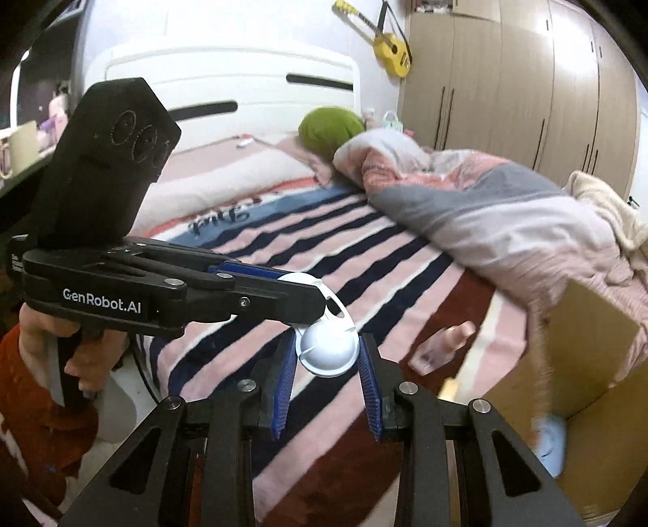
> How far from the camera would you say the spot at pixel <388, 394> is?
Close to 3.0 inches.
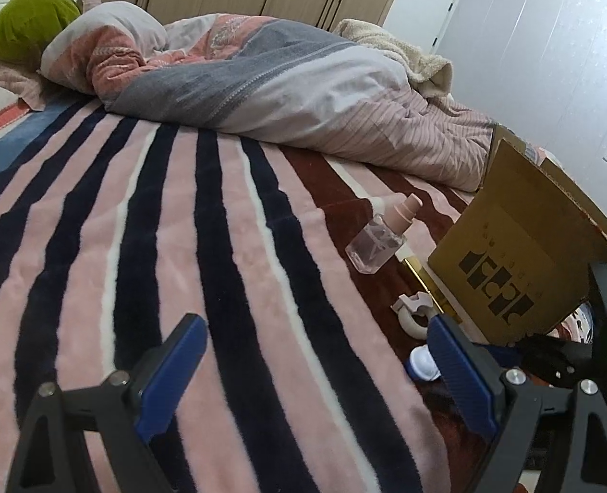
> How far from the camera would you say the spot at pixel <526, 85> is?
Close to 62.8 inches.
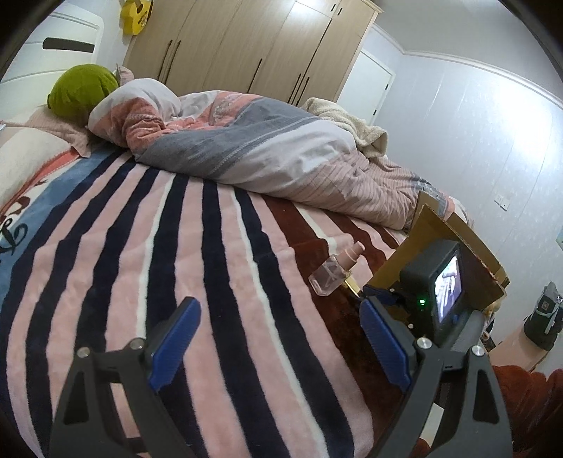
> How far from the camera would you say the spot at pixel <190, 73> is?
Close to 53.5 inches.
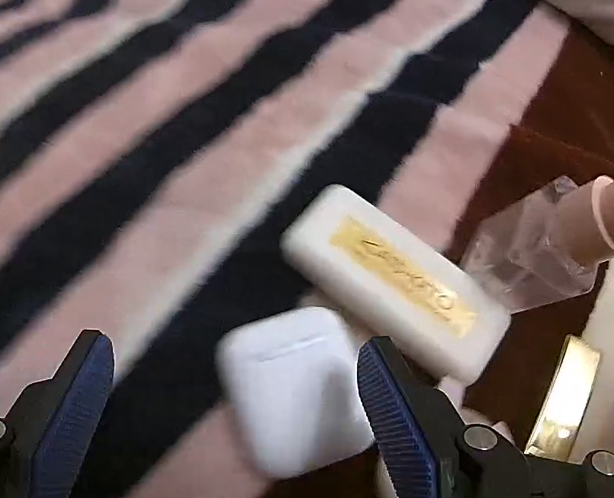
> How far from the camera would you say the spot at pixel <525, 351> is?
Close to 6.5 inches.
